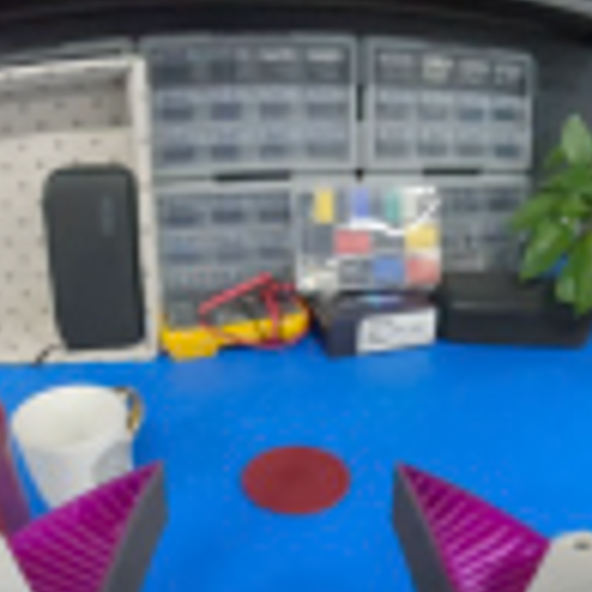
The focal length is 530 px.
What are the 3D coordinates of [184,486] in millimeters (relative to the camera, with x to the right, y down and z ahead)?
(-90, 157, 407)

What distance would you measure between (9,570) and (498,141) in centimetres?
76.9

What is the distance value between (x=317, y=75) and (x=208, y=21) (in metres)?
0.215

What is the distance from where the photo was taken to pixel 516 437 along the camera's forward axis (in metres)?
0.462

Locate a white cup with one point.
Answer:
[75, 444]

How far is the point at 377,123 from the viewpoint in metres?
0.666

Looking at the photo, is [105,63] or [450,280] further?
[450,280]

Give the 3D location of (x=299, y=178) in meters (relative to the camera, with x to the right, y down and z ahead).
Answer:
(0.005, -0.152, 0.673)

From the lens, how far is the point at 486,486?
40.0 centimetres

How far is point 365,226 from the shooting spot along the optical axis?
0.663 meters

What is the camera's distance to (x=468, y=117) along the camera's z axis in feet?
2.250

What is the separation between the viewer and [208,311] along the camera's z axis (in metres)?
0.634

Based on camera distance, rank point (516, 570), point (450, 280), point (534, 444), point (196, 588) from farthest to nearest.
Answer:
point (450, 280) → point (534, 444) → point (196, 588) → point (516, 570)

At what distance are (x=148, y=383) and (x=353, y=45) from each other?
48.4cm

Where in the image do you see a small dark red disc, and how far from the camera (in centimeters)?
(299, 480), 41.7 centimeters

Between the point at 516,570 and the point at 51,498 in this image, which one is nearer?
the point at 516,570

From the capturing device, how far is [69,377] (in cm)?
56.3

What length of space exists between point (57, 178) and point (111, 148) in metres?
0.092

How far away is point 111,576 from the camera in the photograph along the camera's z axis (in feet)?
0.306
